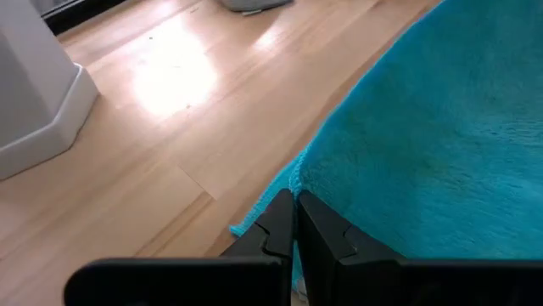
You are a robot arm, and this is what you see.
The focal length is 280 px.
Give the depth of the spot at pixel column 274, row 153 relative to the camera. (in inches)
Approximately 7.5 inches.
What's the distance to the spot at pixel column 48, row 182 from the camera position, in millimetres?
Approximately 197 millimetres.
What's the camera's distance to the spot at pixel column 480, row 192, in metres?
Approximately 0.149 metres.
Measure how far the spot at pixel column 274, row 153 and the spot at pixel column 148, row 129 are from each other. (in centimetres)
Approximately 10.6 centimetres.
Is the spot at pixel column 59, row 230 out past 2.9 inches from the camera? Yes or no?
Yes.
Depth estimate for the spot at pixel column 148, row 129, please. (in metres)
Approximately 0.218 metres.
